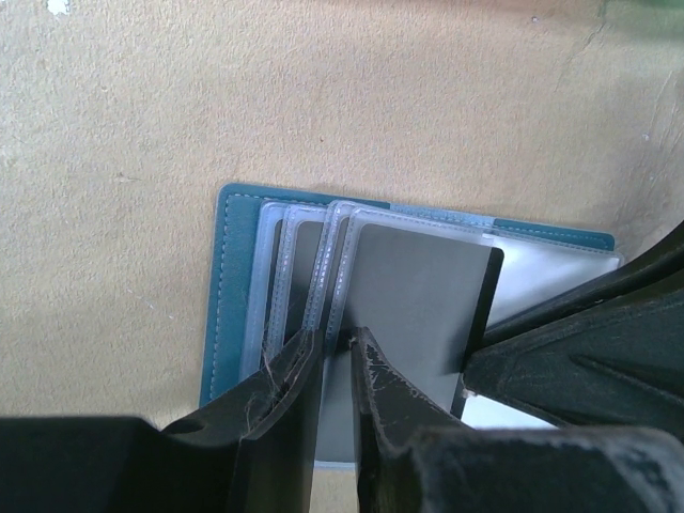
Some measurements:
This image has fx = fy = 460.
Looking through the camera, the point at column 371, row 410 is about 8.0 cm away.
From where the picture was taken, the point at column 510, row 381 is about 15.2 cm away.
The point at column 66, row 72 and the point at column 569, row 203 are 18.5 cm apart.
